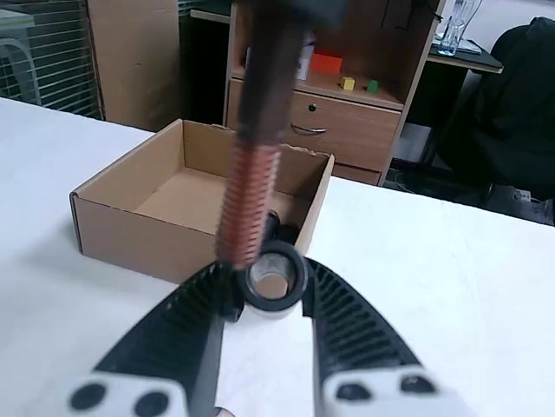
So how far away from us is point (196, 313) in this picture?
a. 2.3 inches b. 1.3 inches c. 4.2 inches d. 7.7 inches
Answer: c
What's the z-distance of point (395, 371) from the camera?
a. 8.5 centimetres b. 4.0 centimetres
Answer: a
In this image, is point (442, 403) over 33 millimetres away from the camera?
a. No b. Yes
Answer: b
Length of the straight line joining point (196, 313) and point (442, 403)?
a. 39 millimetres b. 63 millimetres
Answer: b
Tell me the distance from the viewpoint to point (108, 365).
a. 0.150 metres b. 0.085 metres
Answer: b
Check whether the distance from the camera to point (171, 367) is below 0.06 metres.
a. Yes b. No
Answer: b
